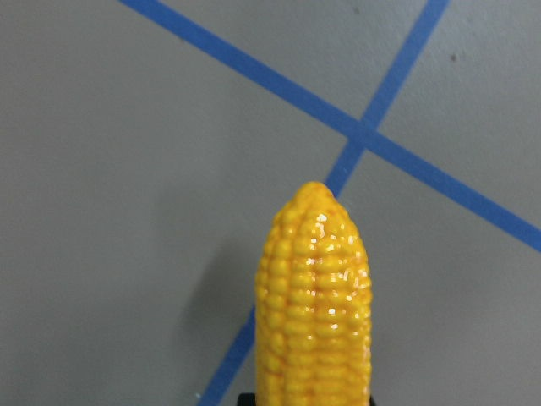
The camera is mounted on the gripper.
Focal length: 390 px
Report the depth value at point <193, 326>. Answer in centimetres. It's about 20.4 centimetres away.
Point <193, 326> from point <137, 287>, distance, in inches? Straight line: 1.4 inches.
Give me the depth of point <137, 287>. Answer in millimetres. About 202 millimetres.
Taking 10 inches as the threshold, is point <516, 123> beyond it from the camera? No
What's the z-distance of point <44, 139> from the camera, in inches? It's about 7.8 inches away.
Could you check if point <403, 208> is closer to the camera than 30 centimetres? Yes
